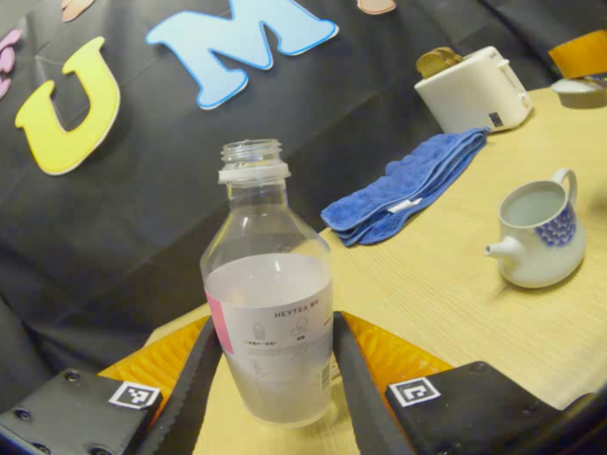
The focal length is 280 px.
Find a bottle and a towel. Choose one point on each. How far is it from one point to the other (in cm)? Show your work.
Bottle: pixel (265, 257), depth ~ 10.2 cm
Towel: pixel (366, 217), depth ~ 42.6 cm
Offset across the image ~ 15.8 cm
Depth offset = 42.6 - 10.2 = 32.4 cm
Straight-line distance = sqrt(offset across the image**2 + depth offset**2) = sqrt(15.8**2 + 32.4**2) = 36.0 cm
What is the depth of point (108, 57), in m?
0.47
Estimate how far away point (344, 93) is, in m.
0.52
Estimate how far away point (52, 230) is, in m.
0.51
